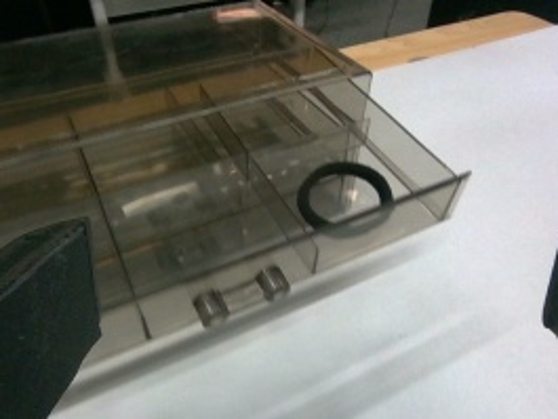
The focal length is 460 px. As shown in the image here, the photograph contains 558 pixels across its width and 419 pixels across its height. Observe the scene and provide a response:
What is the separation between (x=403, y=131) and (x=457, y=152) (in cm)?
17.4

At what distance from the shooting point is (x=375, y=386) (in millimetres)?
229

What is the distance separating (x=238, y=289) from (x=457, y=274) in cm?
17.0

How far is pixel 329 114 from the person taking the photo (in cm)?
26.2

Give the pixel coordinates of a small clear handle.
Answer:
(243,291)

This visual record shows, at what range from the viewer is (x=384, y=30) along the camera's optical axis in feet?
6.860

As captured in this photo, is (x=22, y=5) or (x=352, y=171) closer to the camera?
(x=352, y=171)

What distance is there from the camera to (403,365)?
23.7 cm

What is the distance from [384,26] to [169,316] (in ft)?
7.303

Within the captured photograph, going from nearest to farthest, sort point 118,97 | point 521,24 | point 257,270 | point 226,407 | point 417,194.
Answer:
point 257,270, point 417,194, point 226,407, point 118,97, point 521,24

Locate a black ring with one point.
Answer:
[344, 194]

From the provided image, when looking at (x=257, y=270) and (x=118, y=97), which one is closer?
(x=257, y=270)

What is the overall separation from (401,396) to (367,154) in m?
0.129

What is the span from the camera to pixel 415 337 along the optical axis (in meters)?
0.249

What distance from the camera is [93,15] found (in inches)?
60.35

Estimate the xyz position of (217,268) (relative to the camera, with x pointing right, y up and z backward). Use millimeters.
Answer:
(-22, -21, -161)

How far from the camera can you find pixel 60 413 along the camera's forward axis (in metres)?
0.216

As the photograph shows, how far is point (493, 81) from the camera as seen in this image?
46.7cm

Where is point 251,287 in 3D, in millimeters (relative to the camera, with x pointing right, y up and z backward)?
(-10, -29, -170)
